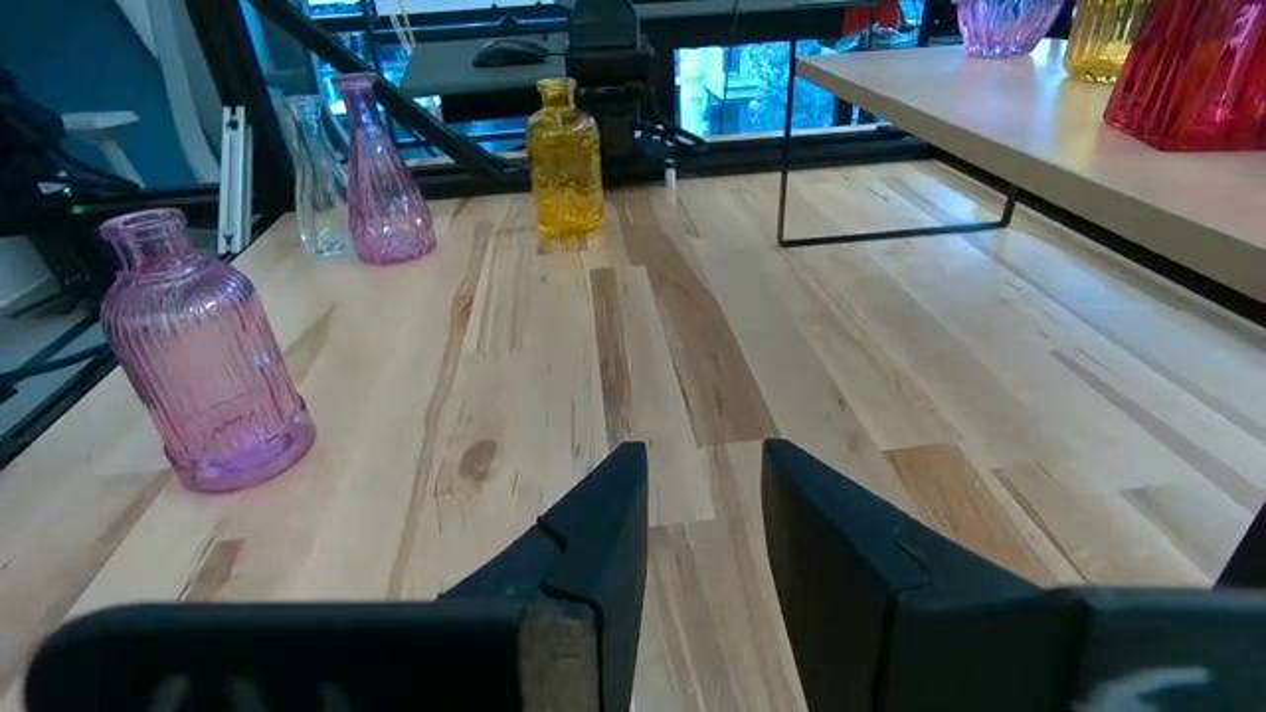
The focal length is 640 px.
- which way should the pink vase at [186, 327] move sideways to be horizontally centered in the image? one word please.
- right
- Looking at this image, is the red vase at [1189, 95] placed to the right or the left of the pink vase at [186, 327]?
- right
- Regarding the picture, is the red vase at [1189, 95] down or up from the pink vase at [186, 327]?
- up
